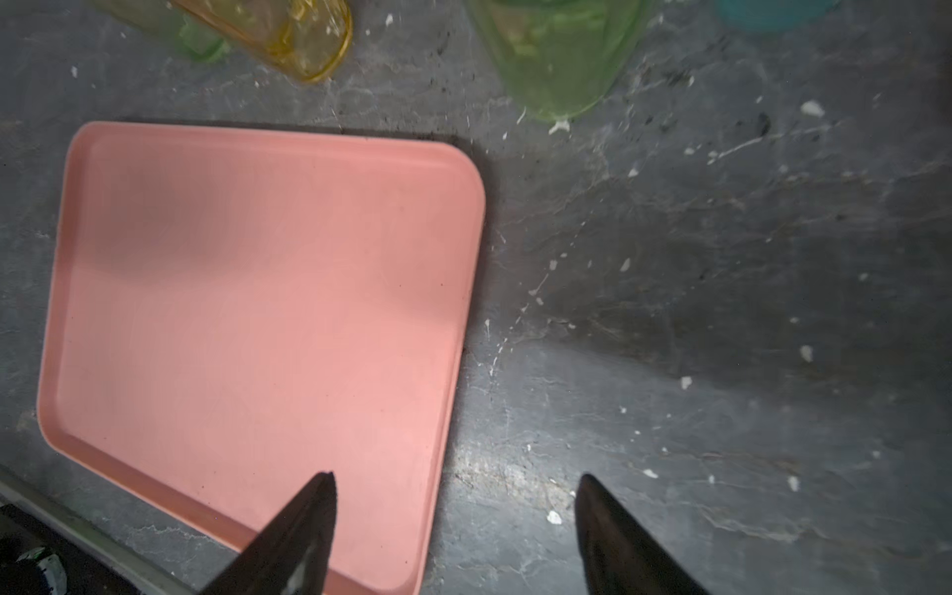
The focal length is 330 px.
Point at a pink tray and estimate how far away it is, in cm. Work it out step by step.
Location: (266, 265)
Edge pixels: (231, 546), (281, 132)
Size in the image = √((281 − 231)² + (546 − 132)²) = 417 px
Physical size ≈ 27.9 cm
Depth = focal length × physical size / size in the image = 330 × 27.9 / 417 = 22.1 cm
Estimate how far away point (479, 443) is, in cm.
19.6
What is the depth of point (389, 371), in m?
0.212
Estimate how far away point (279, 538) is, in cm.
6.7
